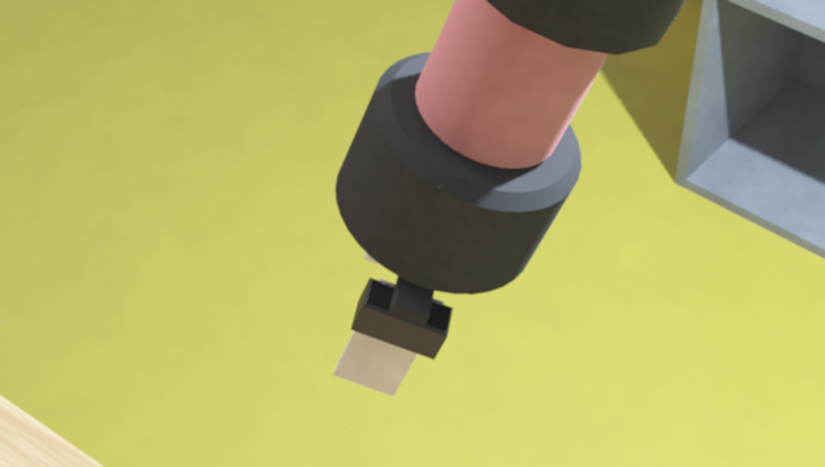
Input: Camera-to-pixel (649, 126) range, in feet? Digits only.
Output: 5.8
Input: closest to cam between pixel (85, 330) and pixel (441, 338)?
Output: pixel (441, 338)
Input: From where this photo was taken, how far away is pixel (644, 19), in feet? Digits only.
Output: 1.3
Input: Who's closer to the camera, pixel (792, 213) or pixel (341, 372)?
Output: pixel (341, 372)
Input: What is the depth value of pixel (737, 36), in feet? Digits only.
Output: 5.3
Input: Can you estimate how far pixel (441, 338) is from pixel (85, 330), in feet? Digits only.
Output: 3.7
